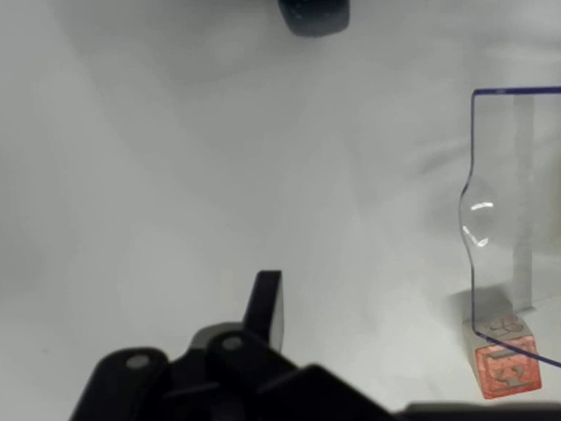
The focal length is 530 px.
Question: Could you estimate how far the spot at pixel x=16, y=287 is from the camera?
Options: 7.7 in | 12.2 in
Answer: 12.2 in

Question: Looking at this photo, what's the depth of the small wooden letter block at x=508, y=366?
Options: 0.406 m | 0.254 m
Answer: 0.254 m

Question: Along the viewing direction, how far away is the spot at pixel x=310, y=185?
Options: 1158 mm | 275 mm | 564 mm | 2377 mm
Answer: 275 mm

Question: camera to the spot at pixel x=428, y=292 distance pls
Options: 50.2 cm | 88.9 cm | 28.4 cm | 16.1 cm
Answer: 28.4 cm

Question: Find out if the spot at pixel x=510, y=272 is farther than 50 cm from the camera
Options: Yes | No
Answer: No

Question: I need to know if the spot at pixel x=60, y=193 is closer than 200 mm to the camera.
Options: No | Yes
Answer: No

